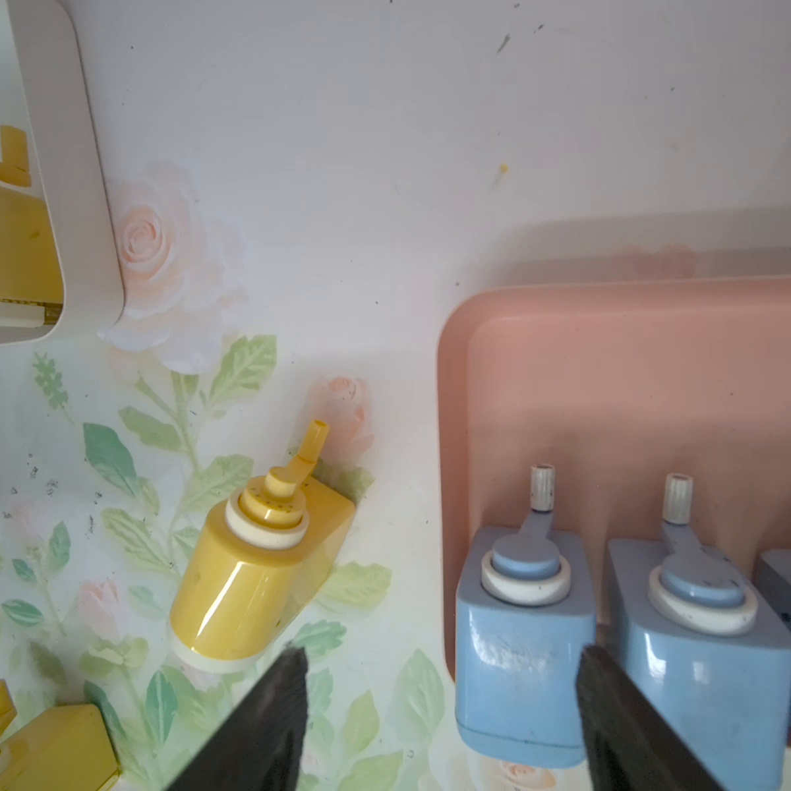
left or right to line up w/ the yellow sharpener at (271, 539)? left
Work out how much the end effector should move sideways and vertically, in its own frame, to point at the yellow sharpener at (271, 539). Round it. 7 centimeters to the left / 4 centimeters down
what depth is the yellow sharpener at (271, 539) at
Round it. approximately 18 centimeters
